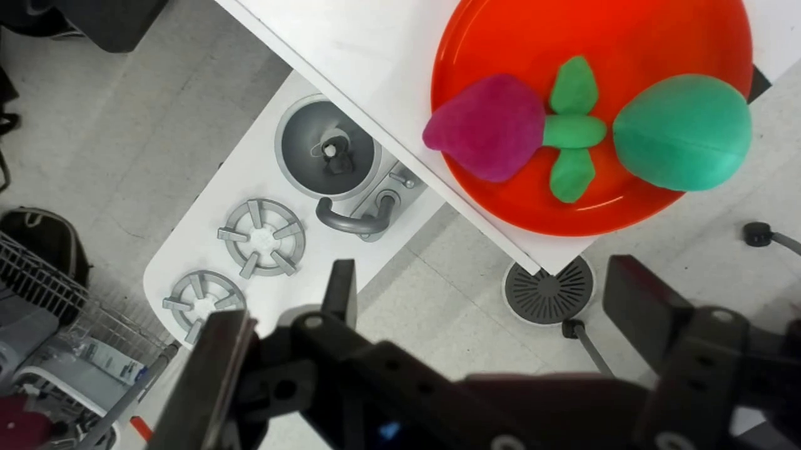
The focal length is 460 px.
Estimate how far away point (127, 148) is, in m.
1.168
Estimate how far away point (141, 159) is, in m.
1.176
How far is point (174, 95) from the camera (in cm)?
111.8
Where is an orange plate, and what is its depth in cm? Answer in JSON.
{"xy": [646, 41], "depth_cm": 27.7}
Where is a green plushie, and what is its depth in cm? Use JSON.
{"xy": [683, 125], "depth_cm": 24.0}
